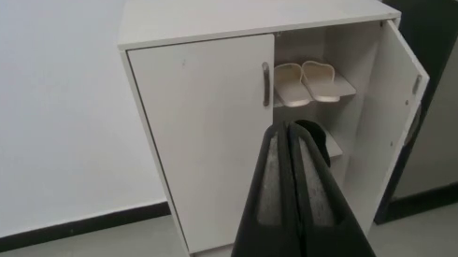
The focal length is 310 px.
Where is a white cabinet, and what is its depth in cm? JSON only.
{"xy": [244, 15], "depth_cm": 63.4}
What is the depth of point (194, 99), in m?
0.640
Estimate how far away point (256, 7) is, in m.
0.673
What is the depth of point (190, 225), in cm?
91.4
